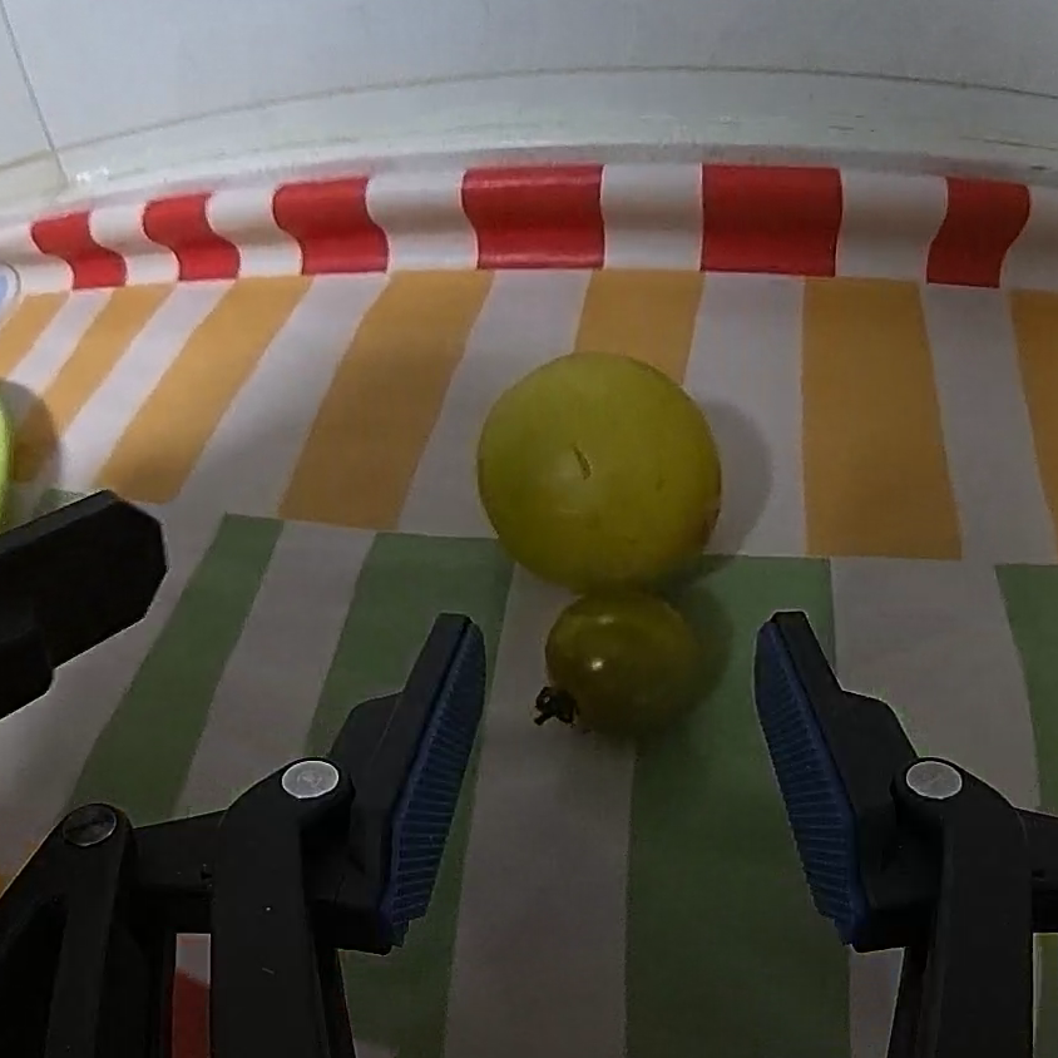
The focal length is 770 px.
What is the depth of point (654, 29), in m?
0.22
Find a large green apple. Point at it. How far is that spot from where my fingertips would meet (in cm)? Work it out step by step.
Where the fingertips would meet: pixel (625, 638), depth ~ 12.9 cm
Large green apple: pixel (597, 459), depth ~ 14.3 cm
Ahead = object depth - fingertip depth = 14.3 - 12.9 = 1.4 cm
Right of the fingertips ~ -0.5 cm
Down from the fingertips ~ -3.0 cm
Straight-line distance = sqrt(ahead**2 + right**2 + down**2) = sqrt(1.4**2 + (-0.5)**2 + (-3.0)**2) = 3.3 cm
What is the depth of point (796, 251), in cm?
23.9
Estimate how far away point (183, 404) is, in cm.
22.4
